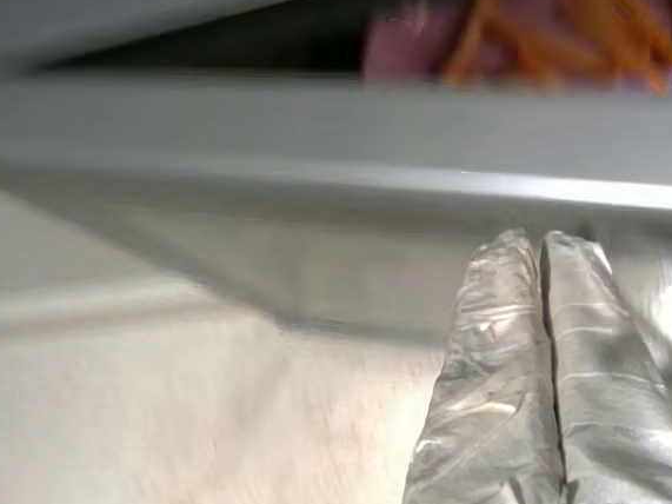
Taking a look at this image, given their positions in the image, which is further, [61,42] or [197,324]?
[197,324]

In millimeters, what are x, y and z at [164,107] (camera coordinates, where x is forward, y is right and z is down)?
(257, -52, -45)

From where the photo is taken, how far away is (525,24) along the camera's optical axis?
0.449 m

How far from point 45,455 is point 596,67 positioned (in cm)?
49.1

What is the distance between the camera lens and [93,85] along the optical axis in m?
0.275

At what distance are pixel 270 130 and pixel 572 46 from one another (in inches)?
10.30

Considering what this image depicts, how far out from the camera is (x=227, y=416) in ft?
1.818

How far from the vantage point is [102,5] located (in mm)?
279

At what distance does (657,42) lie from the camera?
1.306 ft

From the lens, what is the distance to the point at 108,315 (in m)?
0.620

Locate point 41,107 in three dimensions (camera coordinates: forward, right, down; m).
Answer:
(0.279, -0.096, -0.047)

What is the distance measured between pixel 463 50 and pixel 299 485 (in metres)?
0.298

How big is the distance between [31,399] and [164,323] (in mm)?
133

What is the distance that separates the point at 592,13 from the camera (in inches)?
16.75

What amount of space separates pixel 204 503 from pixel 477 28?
0.362m

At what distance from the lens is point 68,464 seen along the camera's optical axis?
60.7 cm

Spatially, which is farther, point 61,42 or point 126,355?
point 126,355

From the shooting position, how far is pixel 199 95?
253 mm

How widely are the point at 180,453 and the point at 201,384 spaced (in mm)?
51

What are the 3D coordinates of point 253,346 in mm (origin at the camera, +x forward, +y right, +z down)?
(563, -56, 68)
